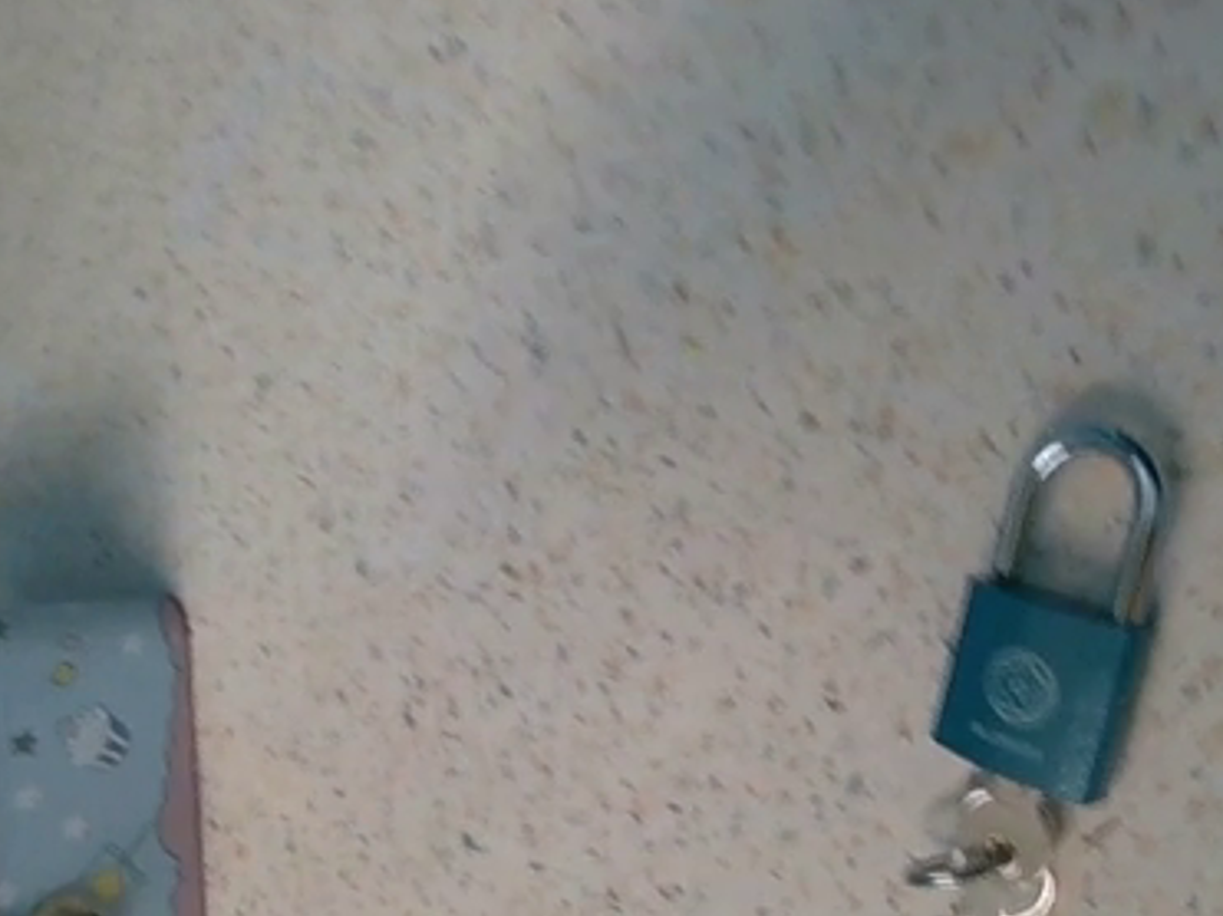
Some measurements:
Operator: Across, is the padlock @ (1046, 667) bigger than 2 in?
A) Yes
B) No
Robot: B) No
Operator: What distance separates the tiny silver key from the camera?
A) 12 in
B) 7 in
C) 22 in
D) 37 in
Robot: B) 7 in
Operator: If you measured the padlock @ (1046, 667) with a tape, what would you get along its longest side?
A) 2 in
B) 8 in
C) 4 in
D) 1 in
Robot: A) 2 in
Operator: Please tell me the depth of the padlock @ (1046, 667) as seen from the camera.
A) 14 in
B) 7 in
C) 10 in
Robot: B) 7 in
